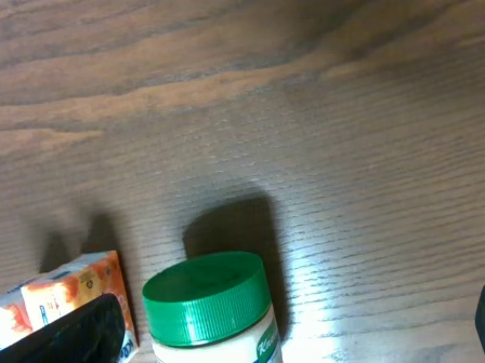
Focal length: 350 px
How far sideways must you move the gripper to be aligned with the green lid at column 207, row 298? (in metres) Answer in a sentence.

I need to move sideways to line up with the green lid at column 207, row 298, and the move is 0.04 metres left.

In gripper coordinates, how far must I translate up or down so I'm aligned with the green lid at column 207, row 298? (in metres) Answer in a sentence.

The up/down move of the end effector in its own frame that lines it up with the green lid at column 207, row 298 is 0.04 metres down.

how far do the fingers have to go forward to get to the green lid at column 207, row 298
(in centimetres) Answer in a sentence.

The approach-axis offset between the TCP and the green lid at column 207, row 298 is 5 centimetres.

